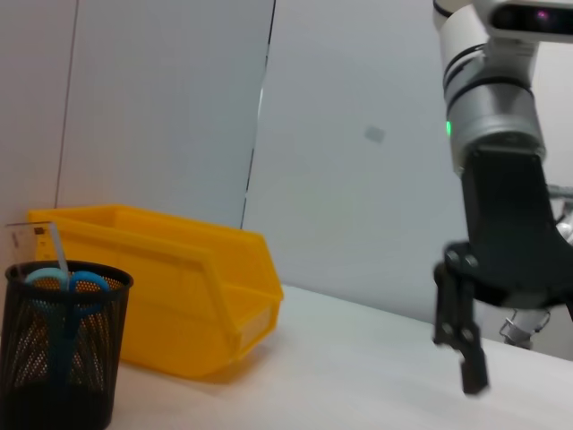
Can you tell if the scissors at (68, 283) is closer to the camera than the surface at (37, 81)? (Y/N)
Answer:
Y.
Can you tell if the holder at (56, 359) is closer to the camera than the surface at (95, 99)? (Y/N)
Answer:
Y.
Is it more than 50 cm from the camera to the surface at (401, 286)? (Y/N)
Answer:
Y.
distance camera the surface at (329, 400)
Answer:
Approximately 49.2 cm.
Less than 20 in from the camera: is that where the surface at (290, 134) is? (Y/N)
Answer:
N.
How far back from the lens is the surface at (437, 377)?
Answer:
Approximately 59.4 cm.
